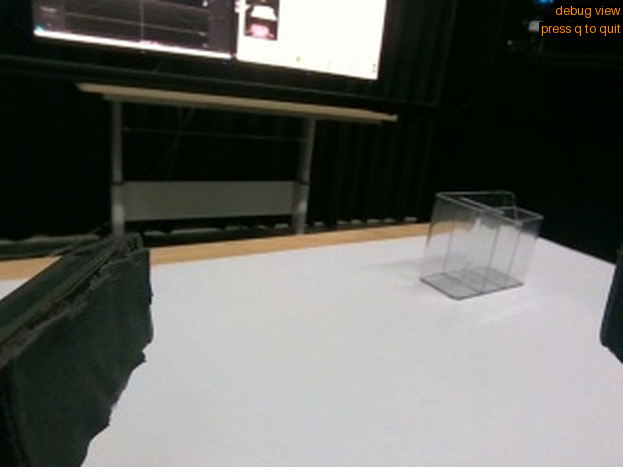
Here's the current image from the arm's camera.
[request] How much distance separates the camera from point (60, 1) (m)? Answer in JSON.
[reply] {"value_m": 1.41}
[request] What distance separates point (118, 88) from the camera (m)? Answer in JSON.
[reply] {"value_m": 1.20}
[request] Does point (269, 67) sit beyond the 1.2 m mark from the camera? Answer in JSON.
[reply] {"value": true}
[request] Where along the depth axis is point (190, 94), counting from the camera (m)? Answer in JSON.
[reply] {"value_m": 1.28}
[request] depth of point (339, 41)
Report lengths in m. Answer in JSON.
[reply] {"value_m": 1.87}
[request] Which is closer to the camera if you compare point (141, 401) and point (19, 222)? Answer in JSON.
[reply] {"value": "point (141, 401)"}
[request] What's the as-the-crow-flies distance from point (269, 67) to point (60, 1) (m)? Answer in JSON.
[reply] {"value_m": 0.71}
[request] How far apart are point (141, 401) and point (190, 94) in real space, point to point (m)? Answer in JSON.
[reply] {"value_m": 1.13}
